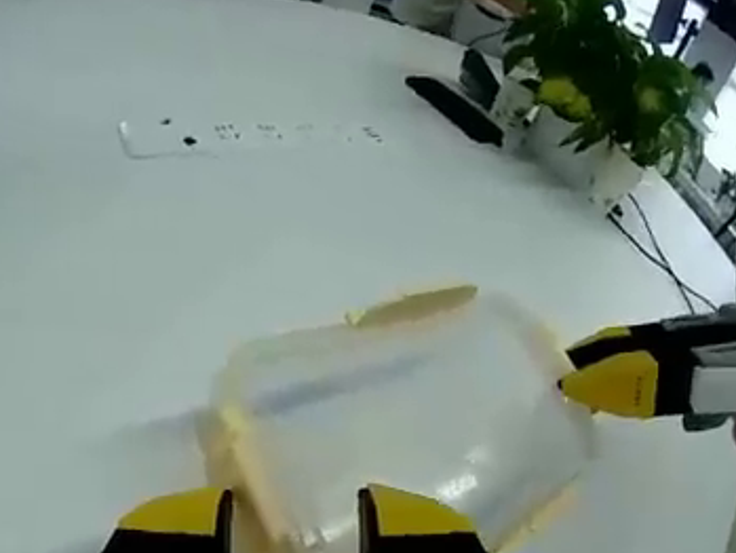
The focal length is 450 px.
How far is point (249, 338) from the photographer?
0.760 ft

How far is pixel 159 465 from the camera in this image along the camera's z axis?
0.545 ft

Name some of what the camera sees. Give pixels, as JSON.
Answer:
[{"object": "clear food container", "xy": [395, 433]}]

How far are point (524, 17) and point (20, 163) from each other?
27.10 inches

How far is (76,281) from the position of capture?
204 millimetres

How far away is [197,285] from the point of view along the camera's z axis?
0.785ft

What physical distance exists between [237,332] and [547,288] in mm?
303

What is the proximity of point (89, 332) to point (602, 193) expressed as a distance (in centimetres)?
67.7

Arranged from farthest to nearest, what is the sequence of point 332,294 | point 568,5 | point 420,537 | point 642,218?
point 642,218, point 568,5, point 332,294, point 420,537

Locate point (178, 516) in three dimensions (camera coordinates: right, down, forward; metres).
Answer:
(-0.041, 0.055, 0.084)

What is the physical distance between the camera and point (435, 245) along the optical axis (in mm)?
368

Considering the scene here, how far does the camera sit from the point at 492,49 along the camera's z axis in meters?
1.234

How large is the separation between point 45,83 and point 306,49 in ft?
1.273

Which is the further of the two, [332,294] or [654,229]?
[654,229]

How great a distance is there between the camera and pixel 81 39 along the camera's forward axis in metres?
0.390

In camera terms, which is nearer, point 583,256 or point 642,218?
point 583,256

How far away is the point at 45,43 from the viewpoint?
1.176 ft

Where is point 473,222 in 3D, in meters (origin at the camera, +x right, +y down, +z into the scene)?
(0.104, -0.052, 0.427)
